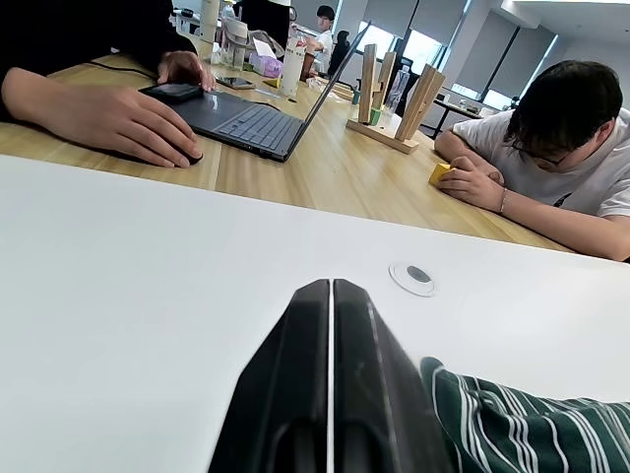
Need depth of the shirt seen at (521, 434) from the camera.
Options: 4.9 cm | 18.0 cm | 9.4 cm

18.0 cm

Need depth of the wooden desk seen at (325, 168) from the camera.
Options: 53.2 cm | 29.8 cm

53.2 cm

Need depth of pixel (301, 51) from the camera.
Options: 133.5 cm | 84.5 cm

84.5 cm

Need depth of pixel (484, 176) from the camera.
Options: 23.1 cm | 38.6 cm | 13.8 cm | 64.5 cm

64.5 cm

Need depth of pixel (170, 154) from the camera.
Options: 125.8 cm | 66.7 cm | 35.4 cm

35.4 cm

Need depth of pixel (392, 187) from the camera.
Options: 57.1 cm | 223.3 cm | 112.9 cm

57.1 cm

